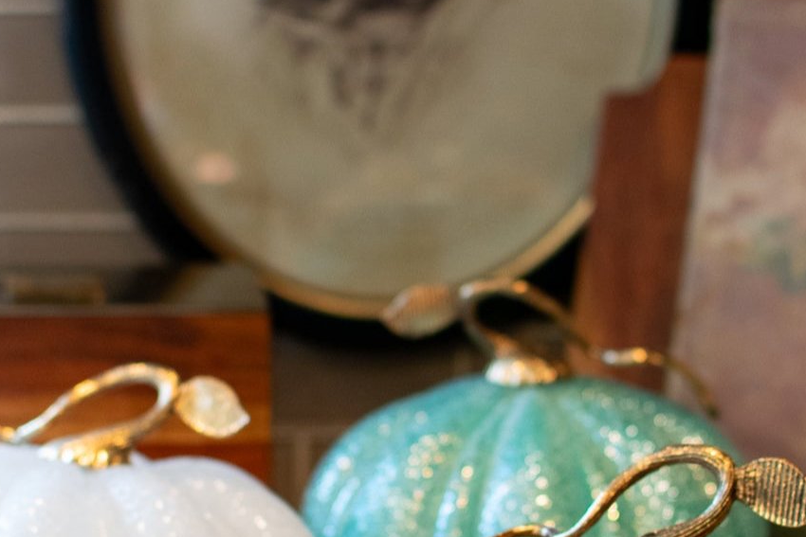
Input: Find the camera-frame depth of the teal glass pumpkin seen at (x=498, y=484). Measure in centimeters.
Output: About 91.5 cm from the camera.
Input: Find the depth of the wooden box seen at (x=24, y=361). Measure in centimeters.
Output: About 99.6 cm from the camera.
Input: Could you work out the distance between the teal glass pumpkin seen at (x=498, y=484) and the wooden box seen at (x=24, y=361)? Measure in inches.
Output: I get 8.2 in.
